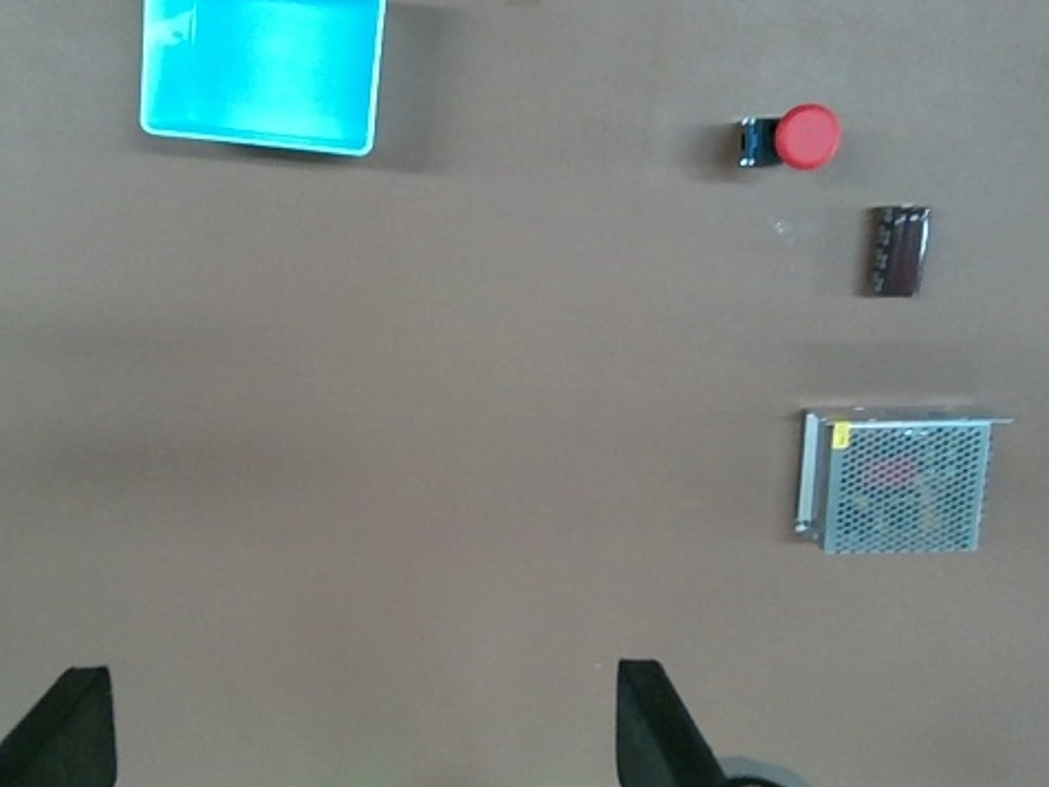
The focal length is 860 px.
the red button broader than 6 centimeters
no
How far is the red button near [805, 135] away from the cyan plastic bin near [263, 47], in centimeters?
35.2 centimeters
